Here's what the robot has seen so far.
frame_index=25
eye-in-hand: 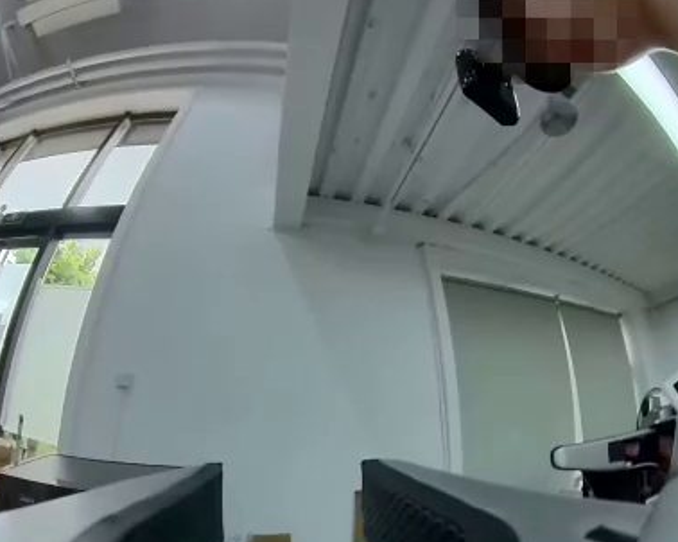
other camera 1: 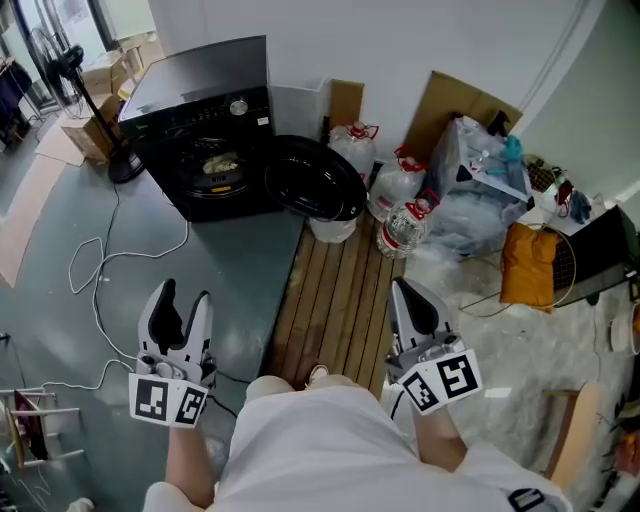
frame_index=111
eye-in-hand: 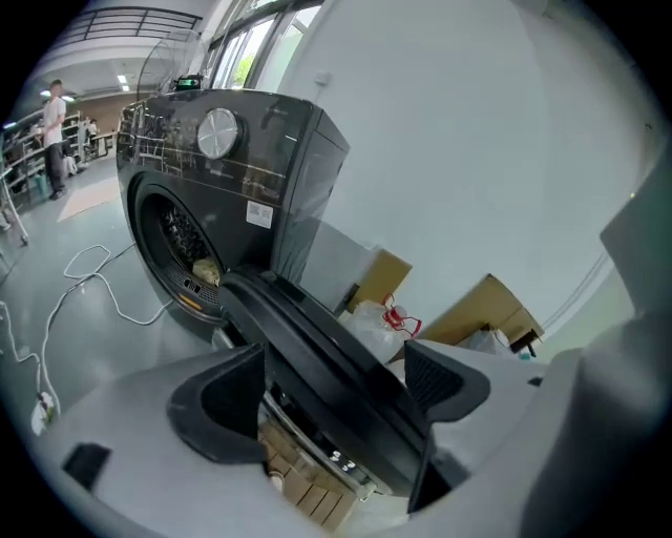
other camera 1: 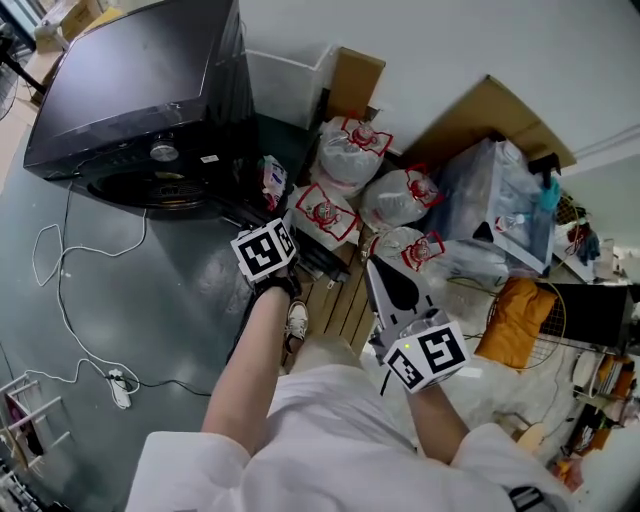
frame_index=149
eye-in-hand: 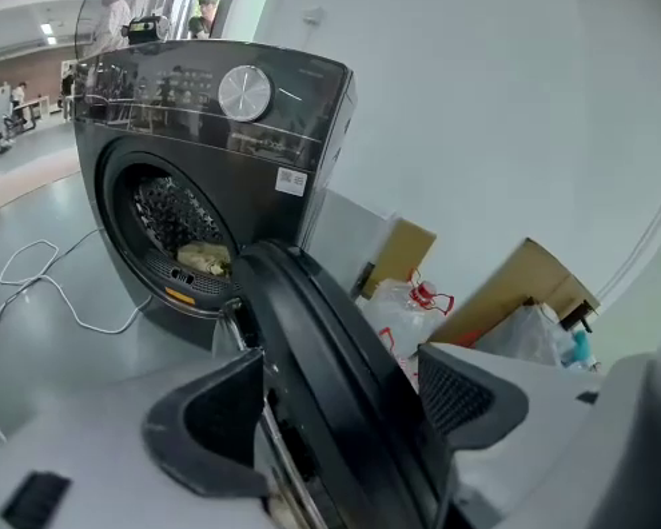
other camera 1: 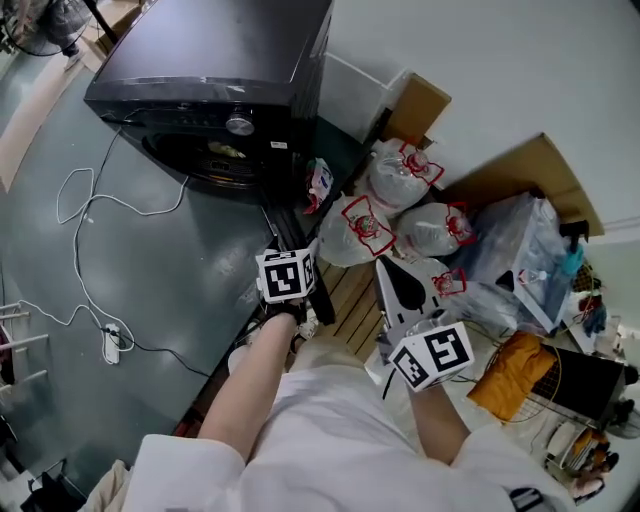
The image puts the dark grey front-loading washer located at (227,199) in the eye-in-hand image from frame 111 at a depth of 0.19 metres.
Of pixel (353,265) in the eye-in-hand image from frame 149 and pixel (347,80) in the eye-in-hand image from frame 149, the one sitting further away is pixel (353,265) in the eye-in-hand image from frame 149.
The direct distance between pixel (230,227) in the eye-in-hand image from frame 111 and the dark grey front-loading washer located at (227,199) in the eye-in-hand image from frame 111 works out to 0.05 metres.
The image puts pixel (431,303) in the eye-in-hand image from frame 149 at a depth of 0.66 metres.
